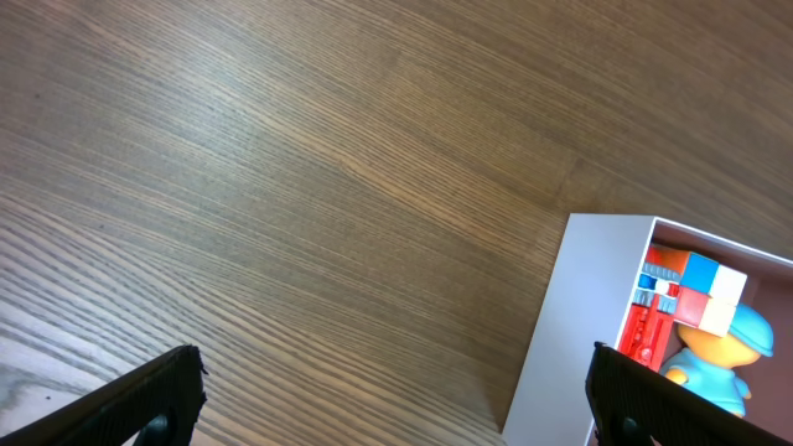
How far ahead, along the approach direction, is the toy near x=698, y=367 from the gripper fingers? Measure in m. 0.160
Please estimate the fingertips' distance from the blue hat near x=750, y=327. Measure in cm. 33.2
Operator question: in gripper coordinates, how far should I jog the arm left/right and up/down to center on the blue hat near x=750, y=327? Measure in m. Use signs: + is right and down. [0.262, 0.126]
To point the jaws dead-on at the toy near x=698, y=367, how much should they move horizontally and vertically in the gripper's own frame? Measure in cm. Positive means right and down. [23.6, 16.5]
